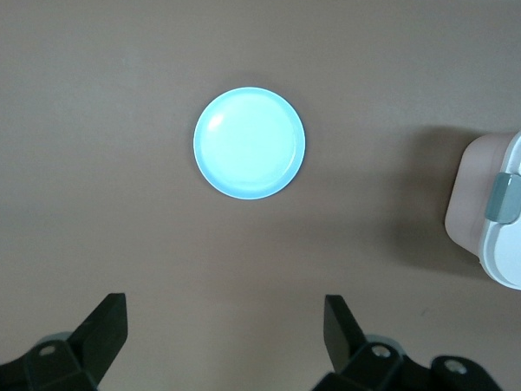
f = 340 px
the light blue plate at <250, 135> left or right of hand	Right.
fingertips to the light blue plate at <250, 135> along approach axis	17 in.
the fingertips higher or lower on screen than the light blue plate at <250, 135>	Lower.
